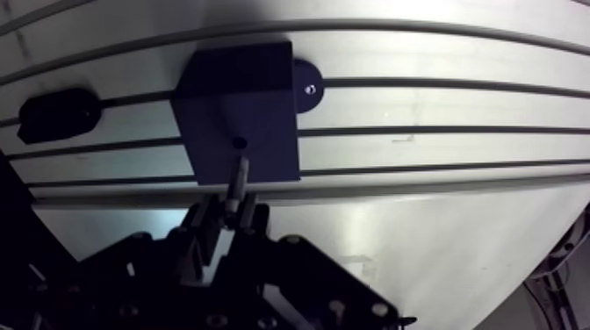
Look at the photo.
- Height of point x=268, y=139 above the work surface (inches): 2.8
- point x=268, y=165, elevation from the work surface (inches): 2.8
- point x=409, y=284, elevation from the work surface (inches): 0.0
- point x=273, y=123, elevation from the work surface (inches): 2.8
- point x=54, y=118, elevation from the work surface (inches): 0.9
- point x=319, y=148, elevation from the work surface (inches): 0.0
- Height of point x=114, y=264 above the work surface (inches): 7.2
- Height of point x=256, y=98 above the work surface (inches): 2.8
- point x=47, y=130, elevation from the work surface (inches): 1.0
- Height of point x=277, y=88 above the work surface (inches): 2.7
